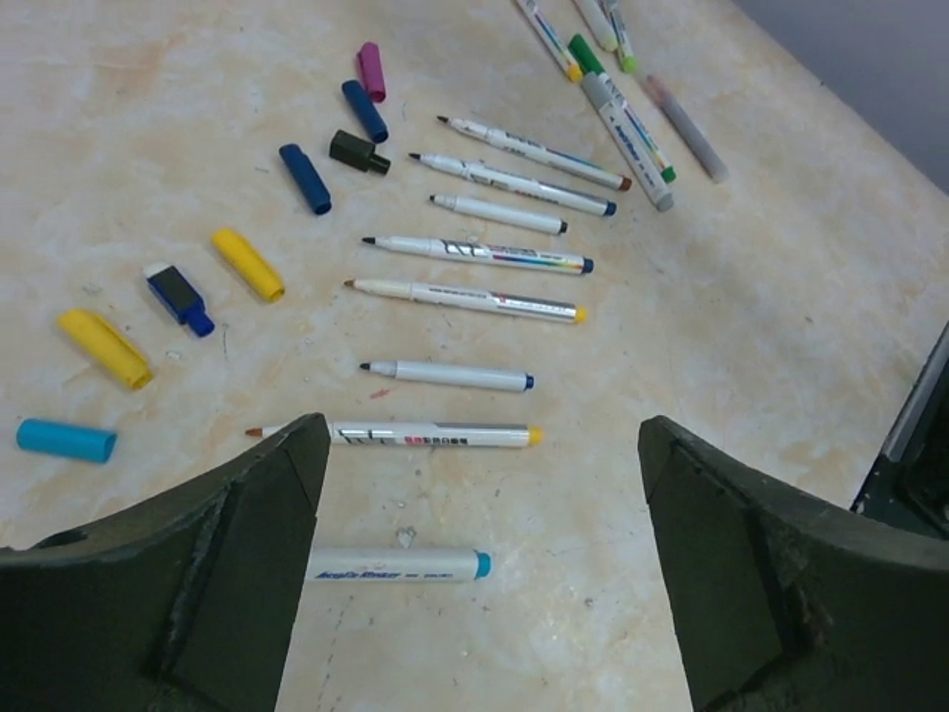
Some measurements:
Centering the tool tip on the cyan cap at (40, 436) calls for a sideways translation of 7 in to the left.
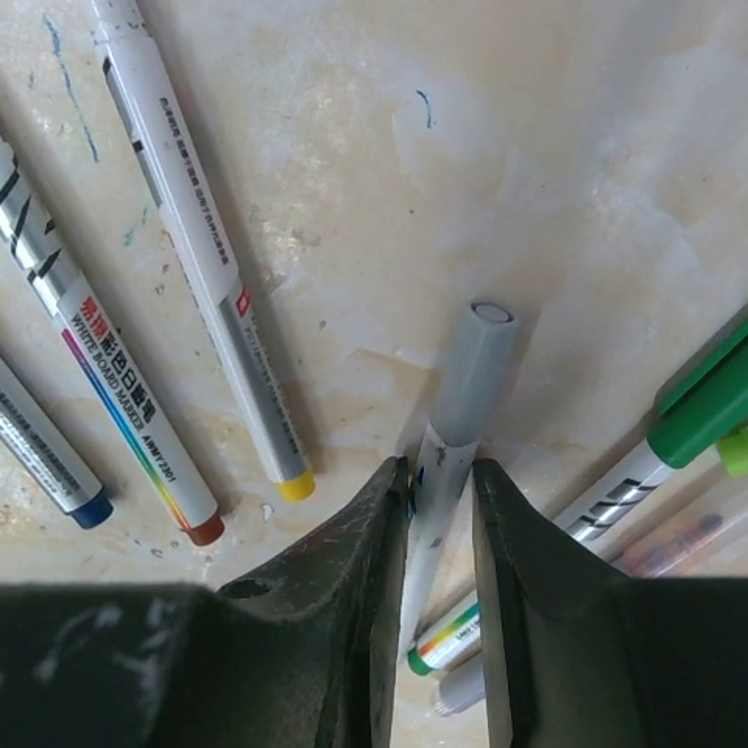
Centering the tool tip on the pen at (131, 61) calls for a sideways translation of 2 in to the left.
